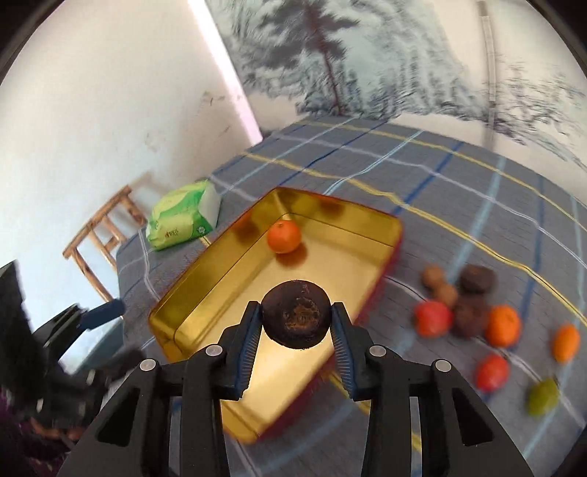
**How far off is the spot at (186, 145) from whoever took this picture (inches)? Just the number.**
34.8

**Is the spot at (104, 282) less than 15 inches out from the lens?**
Nope

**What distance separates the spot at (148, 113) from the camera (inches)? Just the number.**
27.0

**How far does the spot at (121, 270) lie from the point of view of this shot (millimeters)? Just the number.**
348

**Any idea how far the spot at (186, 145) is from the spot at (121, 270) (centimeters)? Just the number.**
76.1

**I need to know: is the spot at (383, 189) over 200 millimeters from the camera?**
Yep

